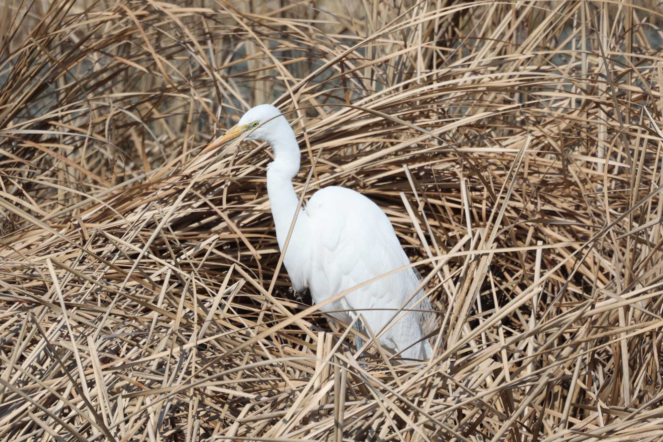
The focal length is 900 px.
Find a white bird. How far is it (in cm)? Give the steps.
Pixel: (338, 243)
Endpoints: (242, 116), (425, 358)
Size in pixels = √((425 − 242)² + (358 − 116)²) = 303 px
Physical size ≈ 62.0 cm
Distance = focal length × physical size / size in pixels = 900 × 62.0 / 303 = 184.2 cm
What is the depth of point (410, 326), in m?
1.945
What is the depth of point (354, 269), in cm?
186.1
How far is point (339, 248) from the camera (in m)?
1.851
